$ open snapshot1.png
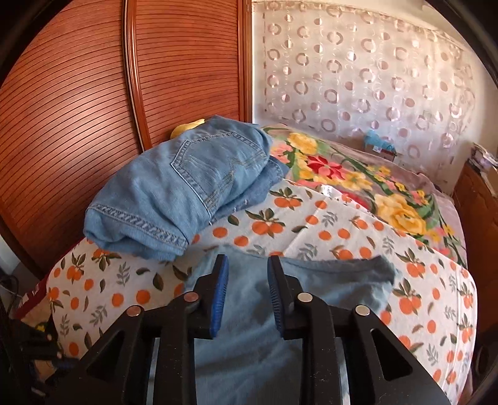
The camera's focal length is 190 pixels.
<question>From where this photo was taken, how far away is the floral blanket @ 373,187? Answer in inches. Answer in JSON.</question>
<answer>{"result_in": 31.4}</answer>
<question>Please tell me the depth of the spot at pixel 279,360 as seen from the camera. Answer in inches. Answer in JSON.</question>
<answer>{"result_in": 4.6}</answer>
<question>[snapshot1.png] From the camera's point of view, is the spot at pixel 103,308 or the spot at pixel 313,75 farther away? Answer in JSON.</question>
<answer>{"result": "spot at pixel 313,75"}</answer>
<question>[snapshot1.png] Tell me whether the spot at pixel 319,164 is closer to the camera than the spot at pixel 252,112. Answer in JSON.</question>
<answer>{"result": true}</answer>
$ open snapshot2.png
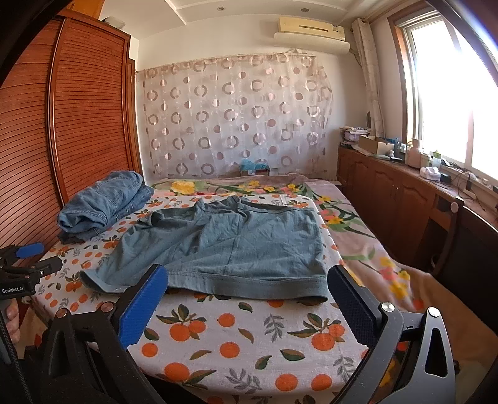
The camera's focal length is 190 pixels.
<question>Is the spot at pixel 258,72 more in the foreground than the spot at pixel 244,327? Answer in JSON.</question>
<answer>{"result": false}</answer>
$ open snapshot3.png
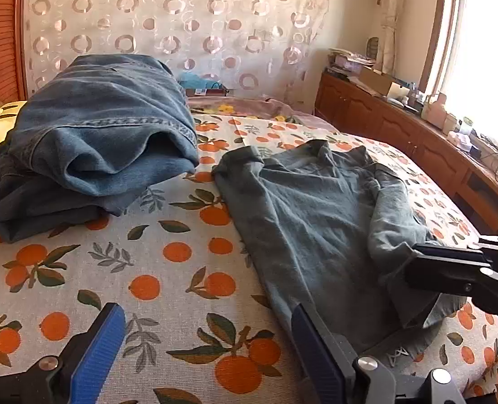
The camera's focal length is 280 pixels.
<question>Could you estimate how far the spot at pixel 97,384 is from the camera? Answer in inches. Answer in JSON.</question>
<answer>{"result_in": 2.6}</answer>
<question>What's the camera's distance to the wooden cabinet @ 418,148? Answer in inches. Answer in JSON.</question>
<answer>{"result_in": 55.9}</answer>
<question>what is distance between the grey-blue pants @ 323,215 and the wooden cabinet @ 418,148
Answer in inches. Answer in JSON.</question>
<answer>{"result_in": 60.1}</answer>
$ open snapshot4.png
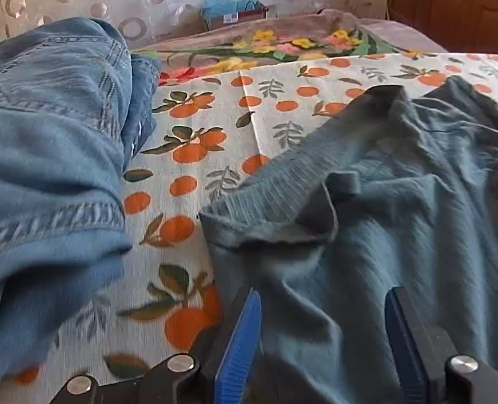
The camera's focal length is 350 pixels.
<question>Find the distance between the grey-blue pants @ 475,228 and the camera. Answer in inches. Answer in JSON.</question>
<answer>{"result_in": 6.6}</answer>
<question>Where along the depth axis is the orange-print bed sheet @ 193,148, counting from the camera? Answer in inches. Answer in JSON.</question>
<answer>{"result_in": 10.4}</answer>
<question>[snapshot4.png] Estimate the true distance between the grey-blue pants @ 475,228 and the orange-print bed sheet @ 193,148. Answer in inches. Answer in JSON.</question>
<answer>{"result_in": 7.9}</answer>
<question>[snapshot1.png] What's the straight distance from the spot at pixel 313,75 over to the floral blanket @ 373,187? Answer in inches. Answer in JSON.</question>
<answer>{"result_in": 54.8}</answer>
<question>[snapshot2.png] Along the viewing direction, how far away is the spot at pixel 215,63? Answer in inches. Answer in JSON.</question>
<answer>{"result_in": 67.6}</answer>
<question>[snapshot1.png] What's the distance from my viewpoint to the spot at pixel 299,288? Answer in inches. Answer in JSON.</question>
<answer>{"result_in": 3.3}</answer>
